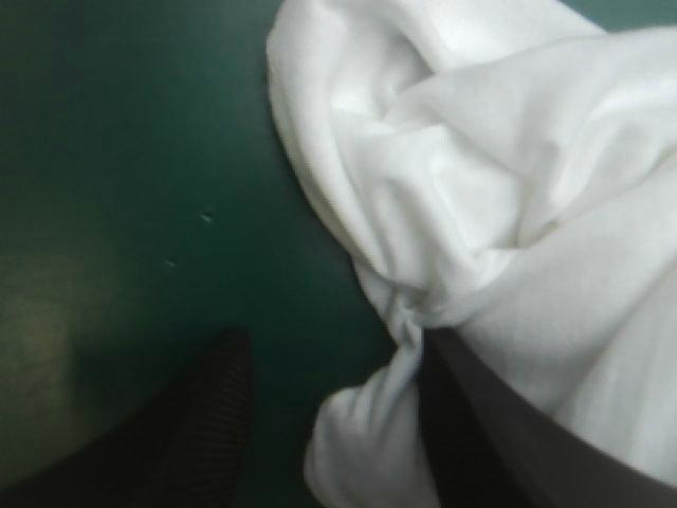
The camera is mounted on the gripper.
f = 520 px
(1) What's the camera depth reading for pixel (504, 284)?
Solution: 10.3 cm
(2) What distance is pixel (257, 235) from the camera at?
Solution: 12.2 cm
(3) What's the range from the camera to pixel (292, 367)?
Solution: 12.6 cm
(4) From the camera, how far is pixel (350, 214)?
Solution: 10.5 cm
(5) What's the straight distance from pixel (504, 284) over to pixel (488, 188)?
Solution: 2.0 cm
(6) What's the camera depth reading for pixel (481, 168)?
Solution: 10.7 cm
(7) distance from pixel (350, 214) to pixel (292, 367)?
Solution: 4.4 cm
